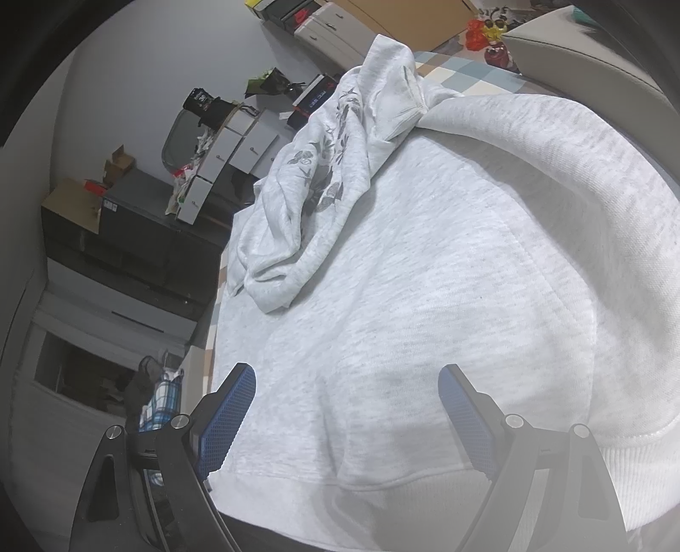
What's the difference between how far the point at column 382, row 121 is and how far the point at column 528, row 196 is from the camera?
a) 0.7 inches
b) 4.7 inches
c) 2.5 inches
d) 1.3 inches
b
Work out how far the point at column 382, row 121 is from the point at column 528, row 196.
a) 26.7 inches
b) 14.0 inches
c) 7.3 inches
c
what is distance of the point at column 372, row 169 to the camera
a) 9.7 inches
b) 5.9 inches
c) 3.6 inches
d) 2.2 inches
a
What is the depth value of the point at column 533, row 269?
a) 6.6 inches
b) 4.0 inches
b
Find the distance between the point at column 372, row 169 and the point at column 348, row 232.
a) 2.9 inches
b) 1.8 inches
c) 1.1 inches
a
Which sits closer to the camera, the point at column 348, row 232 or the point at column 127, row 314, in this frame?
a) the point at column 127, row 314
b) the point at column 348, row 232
b
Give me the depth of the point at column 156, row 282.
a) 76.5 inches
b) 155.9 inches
a
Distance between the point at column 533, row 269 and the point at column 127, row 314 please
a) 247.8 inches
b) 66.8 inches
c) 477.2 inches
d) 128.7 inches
d
